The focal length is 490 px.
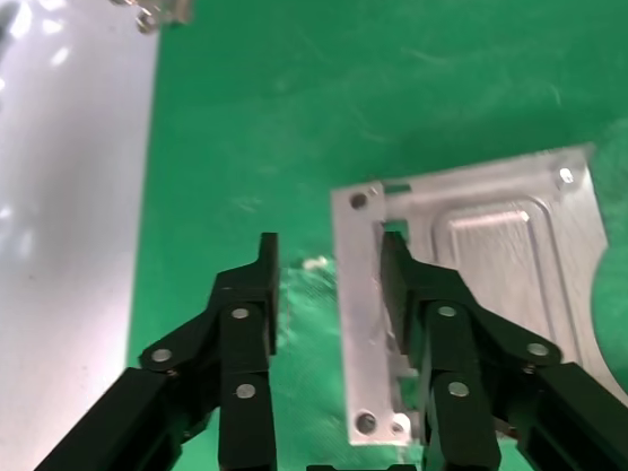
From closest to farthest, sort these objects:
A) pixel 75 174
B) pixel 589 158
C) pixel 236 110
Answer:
1. pixel 589 158
2. pixel 236 110
3. pixel 75 174

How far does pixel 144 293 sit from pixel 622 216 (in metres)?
0.24

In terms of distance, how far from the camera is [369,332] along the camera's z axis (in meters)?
0.22

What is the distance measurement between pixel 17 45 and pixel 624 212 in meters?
0.61

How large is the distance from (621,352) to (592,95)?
12.0 centimetres

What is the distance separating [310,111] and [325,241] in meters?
0.08

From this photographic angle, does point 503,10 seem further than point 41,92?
No

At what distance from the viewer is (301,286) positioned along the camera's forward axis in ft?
0.82

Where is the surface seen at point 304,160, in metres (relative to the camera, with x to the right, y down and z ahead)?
(-0.006, -0.041, 0.270)

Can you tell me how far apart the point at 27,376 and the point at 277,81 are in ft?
0.99

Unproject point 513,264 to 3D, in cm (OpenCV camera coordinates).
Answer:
(8.9, 1.3, 22.4)

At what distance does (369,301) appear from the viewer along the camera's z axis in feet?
0.75

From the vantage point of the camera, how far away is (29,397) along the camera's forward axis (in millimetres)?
371

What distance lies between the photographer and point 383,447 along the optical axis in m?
0.22

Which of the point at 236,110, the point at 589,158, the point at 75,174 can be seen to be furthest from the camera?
the point at 75,174

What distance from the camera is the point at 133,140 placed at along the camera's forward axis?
43.2cm

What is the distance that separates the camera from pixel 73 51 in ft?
1.67

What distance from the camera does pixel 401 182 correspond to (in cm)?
24.7

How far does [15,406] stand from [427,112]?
0.37m

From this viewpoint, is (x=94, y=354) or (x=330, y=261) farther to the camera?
(x=94, y=354)

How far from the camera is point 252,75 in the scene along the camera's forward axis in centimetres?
29.8

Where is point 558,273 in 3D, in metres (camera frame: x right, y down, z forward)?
(0.107, 0.017, 0.218)

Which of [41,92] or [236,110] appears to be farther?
[41,92]
